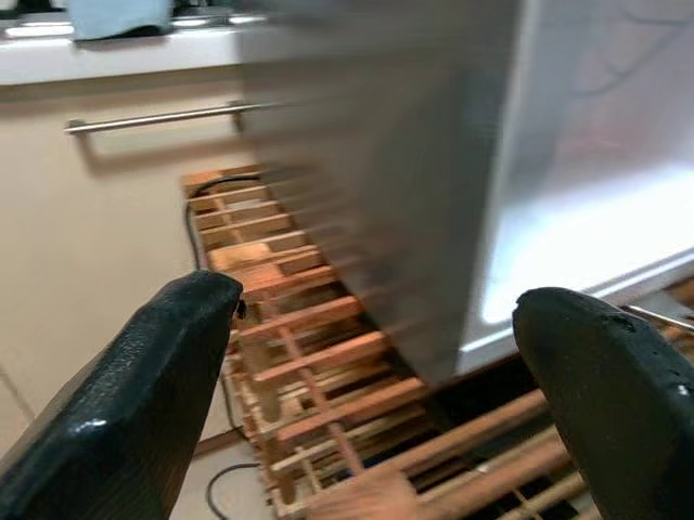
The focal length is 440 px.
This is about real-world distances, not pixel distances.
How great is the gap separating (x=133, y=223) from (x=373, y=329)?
383mm

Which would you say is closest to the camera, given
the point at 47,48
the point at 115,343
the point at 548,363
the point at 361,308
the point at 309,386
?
the point at 115,343

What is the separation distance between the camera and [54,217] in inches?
20.86

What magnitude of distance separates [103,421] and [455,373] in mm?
247

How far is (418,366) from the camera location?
0.31 m

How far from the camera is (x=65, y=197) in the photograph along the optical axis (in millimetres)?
524

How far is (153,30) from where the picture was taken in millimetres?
470

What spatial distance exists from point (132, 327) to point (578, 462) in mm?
83

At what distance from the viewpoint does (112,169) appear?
0.53 m

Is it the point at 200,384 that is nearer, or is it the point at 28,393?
the point at 200,384

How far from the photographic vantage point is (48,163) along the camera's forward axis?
498 millimetres

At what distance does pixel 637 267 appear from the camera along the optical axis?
1.158 ft

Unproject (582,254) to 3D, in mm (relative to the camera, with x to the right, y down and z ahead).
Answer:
(173, 0, 323)

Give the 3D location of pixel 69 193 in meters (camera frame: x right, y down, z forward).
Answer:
(-0.329, -0.073, 0.523)

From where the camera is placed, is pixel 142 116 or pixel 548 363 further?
pixel 142 116

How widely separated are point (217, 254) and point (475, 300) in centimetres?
24.1

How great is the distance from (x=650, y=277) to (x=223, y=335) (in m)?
0.37

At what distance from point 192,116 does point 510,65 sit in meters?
0.44

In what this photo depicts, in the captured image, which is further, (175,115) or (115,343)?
(175,115)

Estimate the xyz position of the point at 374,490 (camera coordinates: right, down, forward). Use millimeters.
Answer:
(14, 120, 224)

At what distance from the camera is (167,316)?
71 millimetres

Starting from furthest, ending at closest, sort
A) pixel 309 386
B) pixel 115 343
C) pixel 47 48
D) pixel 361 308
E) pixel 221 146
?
1. pixel 221 146
2. pixel 47 48
3. pixel 361 308
4. pixel 309 386
5. pixel 115 343

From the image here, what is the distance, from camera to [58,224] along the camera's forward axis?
536mm
